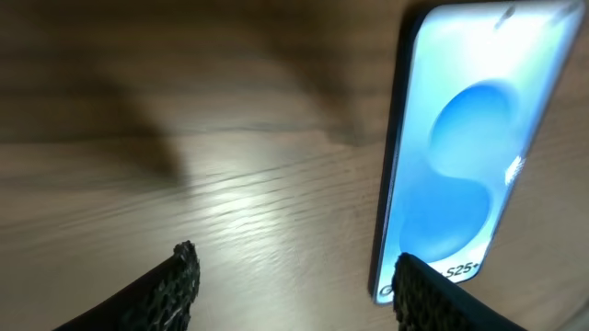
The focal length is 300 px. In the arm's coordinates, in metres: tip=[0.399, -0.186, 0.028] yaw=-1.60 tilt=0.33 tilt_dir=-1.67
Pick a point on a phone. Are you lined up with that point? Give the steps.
Phone: pixel (483, 51)
Going straight down, the gripper lands at: (269, 216)
Offset right in the image: about 0.077 m
Offset up in the image: about 0.061 m
Image right, in the arm's axes = (cos(yaw), sin(yaw)) = (cos(-1.60), sin(-1.60)) = (-0.029, -1.000)
Image up, in the arm's axes = (-sin(yaw), cos(yaw)) = (1.000, -0.029)
Move = offset right * image right + offset up * image up = 0.077 * (-0.029, -1.000) + 0.061 * (1.000, -0.029) = (0.059, -0.079) m
Goal = tip + move = (0.399, -0.186) + (0.059, -0.079) = (0.458, -0.265) m
Length of the move = sqrt(0.059^2 + (-0.079)^2) = 0.099 m
Lined up (within 0.02 m)? 0.099 >= 0.02, so no
